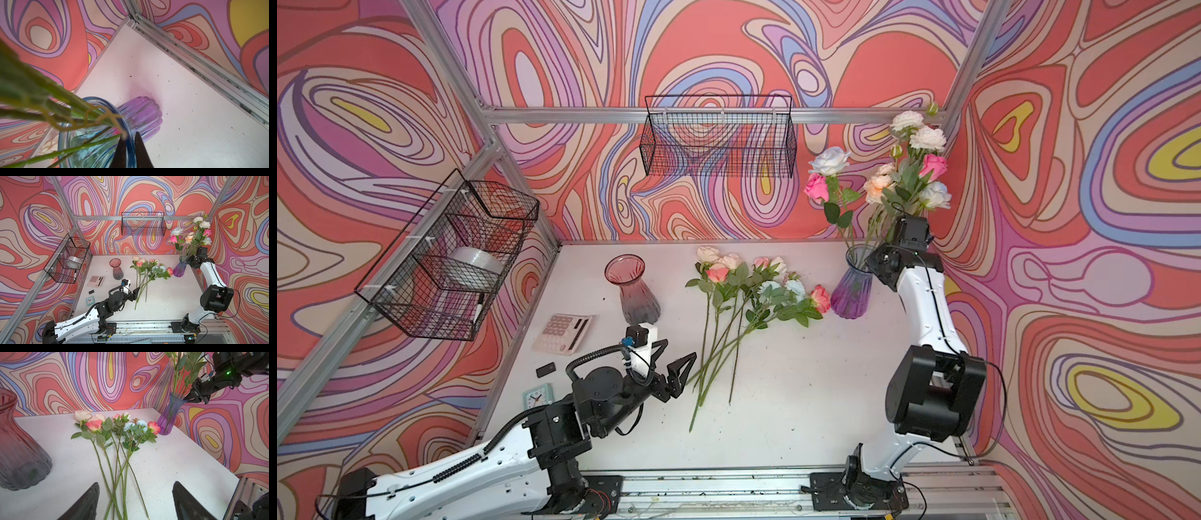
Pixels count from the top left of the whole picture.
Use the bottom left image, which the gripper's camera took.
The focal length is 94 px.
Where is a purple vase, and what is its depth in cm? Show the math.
Location: (167, 420)
Edges: (159, 433), (178, 397)
Size in the image = √((178 - 159)² + (433 - 397)²) = 41 px
Physical size ≈ 21.8 cm
Depth = focal length × physical size / size in the image = 94 × 21.8 / 41 = 50.0 cm
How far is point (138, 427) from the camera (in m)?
0.502
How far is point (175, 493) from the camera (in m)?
0.089
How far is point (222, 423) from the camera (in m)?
0.545
